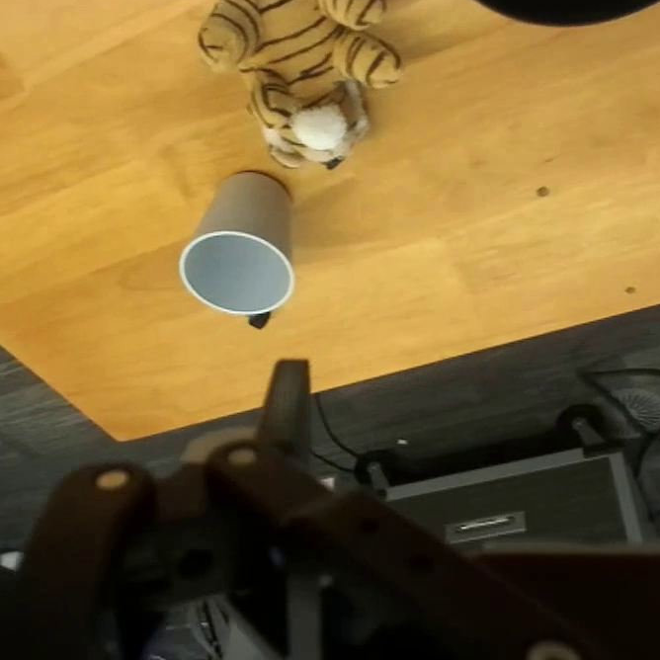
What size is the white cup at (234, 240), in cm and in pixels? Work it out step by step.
Real span ≈ 10.0 cm
Opposite edges: (232, 176), (238, 314)
Span in the image = √((238 − 232)² + (314 − 176)²) = 138 px
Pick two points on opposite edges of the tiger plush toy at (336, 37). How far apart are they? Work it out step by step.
Real span ≈ 8.7 cm
Opposite edges: (250, 98), (384, 5)
Span in the image = √((384 − 250)² + (98 − 5)²) = 163 px
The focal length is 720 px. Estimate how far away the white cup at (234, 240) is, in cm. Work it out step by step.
Depth = focal length × real span / span in the image = 720 × 10.0 / 138 = 52.2 cm
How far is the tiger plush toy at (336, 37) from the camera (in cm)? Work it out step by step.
Depth = focal length × real span / span in the image = 720 × 8.7 / 163 = 38.4 cm
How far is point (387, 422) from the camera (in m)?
2.064
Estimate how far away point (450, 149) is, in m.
0.513
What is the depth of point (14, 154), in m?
0.537
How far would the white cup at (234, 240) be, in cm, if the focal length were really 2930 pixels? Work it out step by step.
Depth = focal length × real span / span in the image = 2930 × 10.0 / 138 = 212.3 cm
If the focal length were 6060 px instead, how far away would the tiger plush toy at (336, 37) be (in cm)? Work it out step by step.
Depth = focal length × real span / span in the image = 6060 × 8.7 / 163 = 323.4 cm
